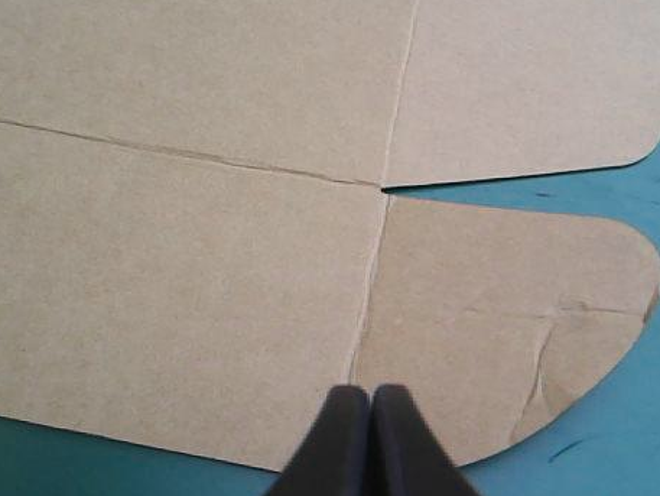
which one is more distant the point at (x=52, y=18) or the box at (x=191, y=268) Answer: The point at (x=52, y=18)
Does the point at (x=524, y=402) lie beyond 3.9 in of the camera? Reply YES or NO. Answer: YES
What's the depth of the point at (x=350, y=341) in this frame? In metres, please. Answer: 0.228 m
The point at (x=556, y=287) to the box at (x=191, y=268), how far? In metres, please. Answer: 0.121 m
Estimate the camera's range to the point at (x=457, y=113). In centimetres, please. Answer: 26.0 cm
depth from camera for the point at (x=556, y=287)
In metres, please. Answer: 0.232 m
